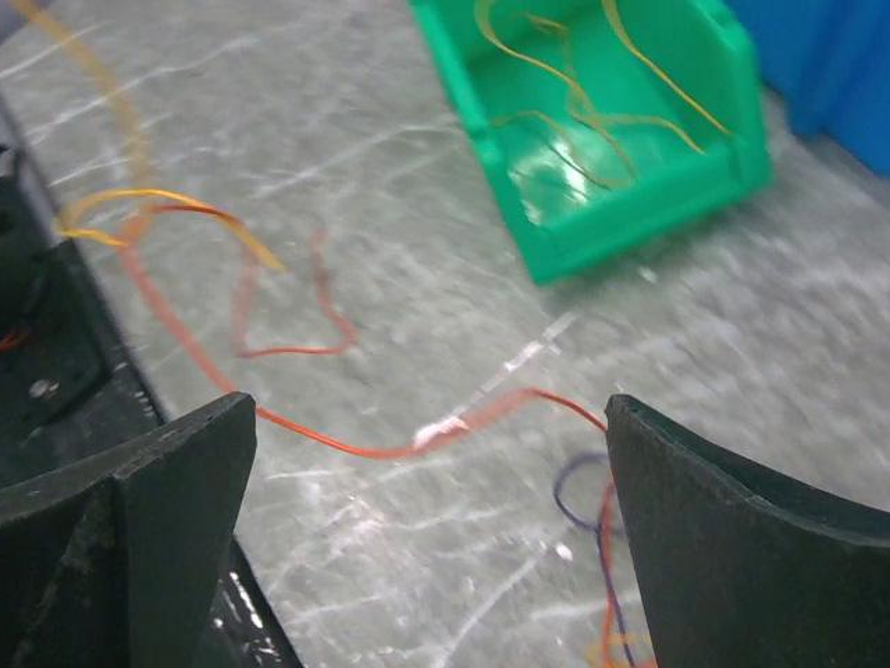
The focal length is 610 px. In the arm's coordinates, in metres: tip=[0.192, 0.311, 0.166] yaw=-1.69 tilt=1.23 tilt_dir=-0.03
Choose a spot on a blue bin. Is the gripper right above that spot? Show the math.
Blue bin: pixel (879, 80)
Going straight down, the gripper lands at: (523, 476)
Error right in the picture ~ 0.165 m
Error up in the picture ~ 0.150 m
Picture right, in the arm's axes = (cos(yaw), sin(yaw)) = (cos(-1.69), sin(-1.69)) = (-0.119, -0.993)
Picture up, in the arm's axes = (-sin(yaw), cos(yaw)) = (0.993, -0.119)
Move = error right * picture right + error up * picture up = 0.165 * (-0.119, -0.993) + 0.150 * (0.993, -0.119) = (0.129, -0.182) m
New position = tip + move = (0.192, 0.311) + (0.129, -0.182) = (0.321, 0.129) m
Length of the move = sqrt(0.129**2 + (-0.182)**2) = 0.223 m
Lined up (within 0.02 m)? 0.223 >= 0.02, so no
